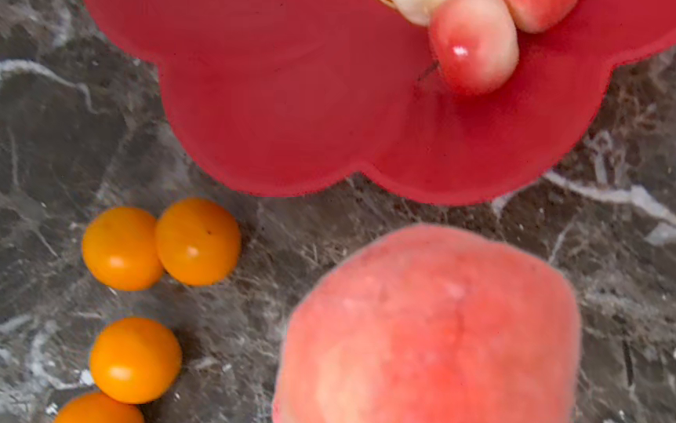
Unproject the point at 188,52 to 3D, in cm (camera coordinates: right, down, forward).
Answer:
(-5.4, -5.4, 23.2)

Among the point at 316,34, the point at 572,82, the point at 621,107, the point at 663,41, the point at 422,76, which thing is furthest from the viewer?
the point at 316,34

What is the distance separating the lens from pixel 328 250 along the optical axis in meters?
0.236

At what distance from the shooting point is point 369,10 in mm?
254

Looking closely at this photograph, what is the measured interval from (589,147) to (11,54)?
291mm

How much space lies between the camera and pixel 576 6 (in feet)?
0.680

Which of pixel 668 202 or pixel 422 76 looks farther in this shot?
pixel 422 76

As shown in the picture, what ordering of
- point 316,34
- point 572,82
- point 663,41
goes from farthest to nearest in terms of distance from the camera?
point 316,34 → point 572,82 → point 663,41

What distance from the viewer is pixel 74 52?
0.310m

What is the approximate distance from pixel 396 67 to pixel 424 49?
0.046 feet

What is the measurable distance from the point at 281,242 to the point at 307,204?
0.019 meters

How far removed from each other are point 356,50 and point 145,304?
144mm

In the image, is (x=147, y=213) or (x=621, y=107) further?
(x=147, y=213)

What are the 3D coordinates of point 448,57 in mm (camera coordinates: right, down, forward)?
(43, -53, 205)

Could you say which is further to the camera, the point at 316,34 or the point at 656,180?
the point at 316,34

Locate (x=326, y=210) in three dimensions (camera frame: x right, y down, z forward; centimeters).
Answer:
(-0.3, 0.1, 24.1)

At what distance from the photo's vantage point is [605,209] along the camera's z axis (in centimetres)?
19.7

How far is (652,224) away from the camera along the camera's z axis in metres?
0.189

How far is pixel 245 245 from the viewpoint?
25.1 cm

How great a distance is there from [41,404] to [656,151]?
29.3 centimetres

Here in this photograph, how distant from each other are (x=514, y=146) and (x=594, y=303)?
6.8 centimetres

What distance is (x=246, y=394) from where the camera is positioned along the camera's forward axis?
23.3cm

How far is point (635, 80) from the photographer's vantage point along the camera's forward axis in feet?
0.673
